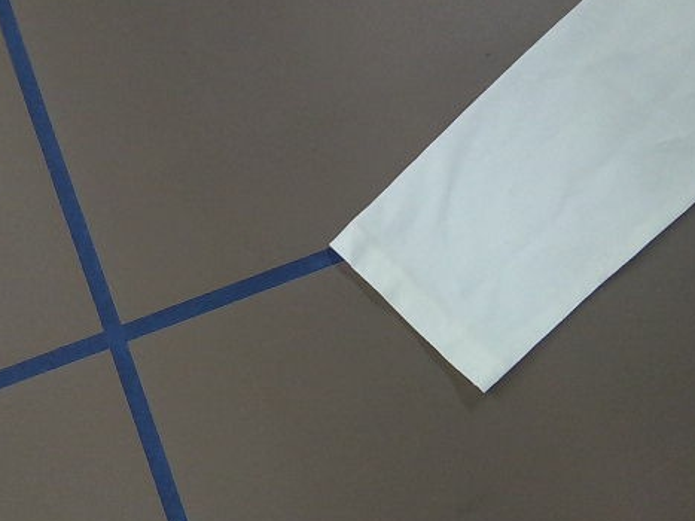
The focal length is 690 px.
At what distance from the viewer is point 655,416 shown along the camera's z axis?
0.38m

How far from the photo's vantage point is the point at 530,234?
397 mm

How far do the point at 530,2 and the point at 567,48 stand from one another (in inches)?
1.43

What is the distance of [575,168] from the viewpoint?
40.6cm

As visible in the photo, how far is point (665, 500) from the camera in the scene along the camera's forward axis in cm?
37.5

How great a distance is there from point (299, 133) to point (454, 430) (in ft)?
0.62

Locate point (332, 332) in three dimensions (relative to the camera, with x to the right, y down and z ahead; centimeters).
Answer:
(-0.8, 4.0, 38.2)

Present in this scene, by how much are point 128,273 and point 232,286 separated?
0.193 feet

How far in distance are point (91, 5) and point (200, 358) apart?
0.22 meters

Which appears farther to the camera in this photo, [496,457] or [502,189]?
[502,189]

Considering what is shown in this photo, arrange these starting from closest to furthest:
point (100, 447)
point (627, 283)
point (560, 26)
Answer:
1. point (100, 447)
2. point (627, 283)
3. point (560, 26)

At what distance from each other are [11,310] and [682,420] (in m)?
0.37

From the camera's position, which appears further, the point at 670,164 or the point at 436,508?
the point at 670,164

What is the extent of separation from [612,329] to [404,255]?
0.12 m

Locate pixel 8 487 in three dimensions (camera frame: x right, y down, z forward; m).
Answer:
(-0.182, 0.121, 0.356)

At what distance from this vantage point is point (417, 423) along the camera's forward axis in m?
0.38

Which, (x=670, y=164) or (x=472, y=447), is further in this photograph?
(x=670, y=164)

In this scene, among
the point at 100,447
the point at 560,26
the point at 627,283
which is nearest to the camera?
the point at 100,447

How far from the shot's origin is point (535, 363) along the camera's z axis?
0.39 meters

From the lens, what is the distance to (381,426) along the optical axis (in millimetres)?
374

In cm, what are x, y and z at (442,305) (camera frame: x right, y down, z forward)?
(5.3, 2.5, 38.7)

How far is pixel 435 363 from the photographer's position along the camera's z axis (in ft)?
1.25

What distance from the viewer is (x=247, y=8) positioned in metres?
0.42
